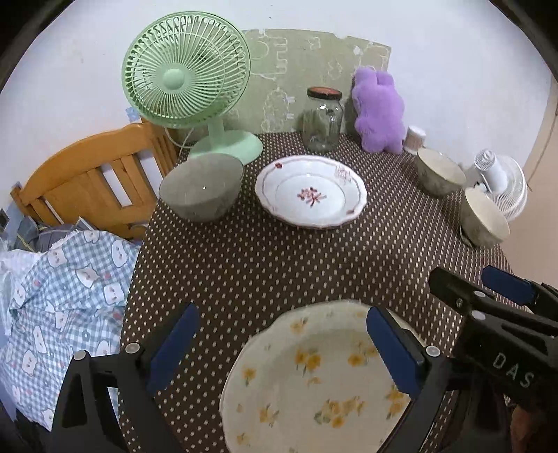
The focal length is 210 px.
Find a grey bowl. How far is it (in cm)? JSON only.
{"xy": [202, 188], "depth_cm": 31.7}
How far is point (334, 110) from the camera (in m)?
0.354
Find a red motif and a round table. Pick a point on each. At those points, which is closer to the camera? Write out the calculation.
Red motif: at (310, 195), depth ~ 34.1 cm
Round table: at (272, 265), depth ~ 27.2 cm
Depths: 27.2 < 34.1
Closer to the camera: round table
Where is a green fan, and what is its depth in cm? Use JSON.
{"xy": [188, 80], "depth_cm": 21.3}
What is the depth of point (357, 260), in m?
0.274
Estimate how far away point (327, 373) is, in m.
0.180
